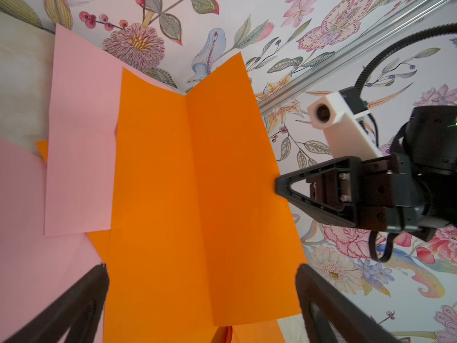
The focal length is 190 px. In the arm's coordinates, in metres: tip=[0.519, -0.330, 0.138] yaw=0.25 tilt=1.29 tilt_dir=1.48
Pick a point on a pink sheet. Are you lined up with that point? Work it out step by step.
Pink sheet: at (2, 269)
Where the gripper would land if lowered vertically: (95, 296)
Gap right in the image ≈ -0.063 m
Gap up in the image ≈ 0.010 m
Image right, in the arm's axes = (cos(yaw), sin(yaw)) = (cos(0.25), sin(0.25)) = (0.969, 0.247)
Image up, in the arm's axes = (-sin(yaw), cos(yaw)) = (-0.247, 0.969)
Move = gap right * image right + gap up * image up = -0.063 * (0.969, 0.247) + 0.010 * (-0.247, 0.969) = (-0.064, -0.006) m
New position = tip + move = (0.519, -0.330) + (-0.064, -0.006) = (0.455, -0.336) m
Distance to move = sqrt((-0.064)^2 + (-0.006)^2) = 0.064 m
Lined up (within 0.02 m)? 0.064 >= 0.02, so no
